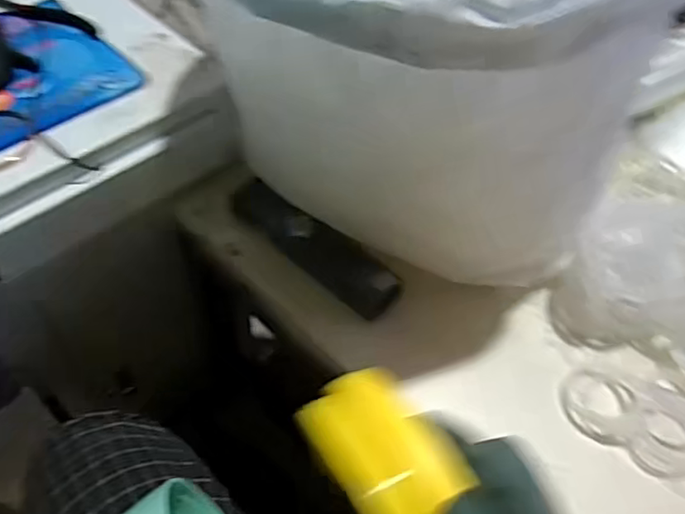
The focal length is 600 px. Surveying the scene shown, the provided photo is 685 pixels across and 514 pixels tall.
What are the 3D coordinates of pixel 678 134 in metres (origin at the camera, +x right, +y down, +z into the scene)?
(0.397, -0.145, 0.723)

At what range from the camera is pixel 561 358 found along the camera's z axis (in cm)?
57.1

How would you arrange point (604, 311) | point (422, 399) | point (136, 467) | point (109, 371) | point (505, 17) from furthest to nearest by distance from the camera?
point (109, 371) > point (422, 399) > point (604, 311) > point (136, 467) > point (505, 17)

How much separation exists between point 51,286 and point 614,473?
0.550 meters

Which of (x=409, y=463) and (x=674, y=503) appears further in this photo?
(x=674, y=503)

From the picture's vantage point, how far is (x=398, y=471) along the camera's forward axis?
264 mm

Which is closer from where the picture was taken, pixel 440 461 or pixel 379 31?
pixel 440 461

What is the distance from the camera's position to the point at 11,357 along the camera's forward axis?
23.01 inches

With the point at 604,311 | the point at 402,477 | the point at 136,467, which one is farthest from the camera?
the point at 604,311

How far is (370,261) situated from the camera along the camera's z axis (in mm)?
577

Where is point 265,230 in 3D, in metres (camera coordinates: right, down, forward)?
(-0.079, -0.027, 0.609)

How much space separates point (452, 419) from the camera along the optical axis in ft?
2.066

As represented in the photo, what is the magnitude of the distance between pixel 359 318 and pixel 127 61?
0.351 m

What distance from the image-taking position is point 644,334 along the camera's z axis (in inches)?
23.59

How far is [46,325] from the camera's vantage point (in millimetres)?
610

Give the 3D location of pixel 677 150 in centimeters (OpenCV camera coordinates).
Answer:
(39.6, -12.7, 72.5)

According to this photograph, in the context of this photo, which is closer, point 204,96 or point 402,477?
point 402,477

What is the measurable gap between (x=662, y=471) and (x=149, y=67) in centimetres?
60.5

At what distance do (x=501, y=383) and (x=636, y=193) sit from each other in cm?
25.6

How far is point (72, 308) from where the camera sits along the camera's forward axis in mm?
635

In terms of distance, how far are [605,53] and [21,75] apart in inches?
20.54

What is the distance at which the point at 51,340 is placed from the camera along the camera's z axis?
63.0cm

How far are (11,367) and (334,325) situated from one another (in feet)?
1.087
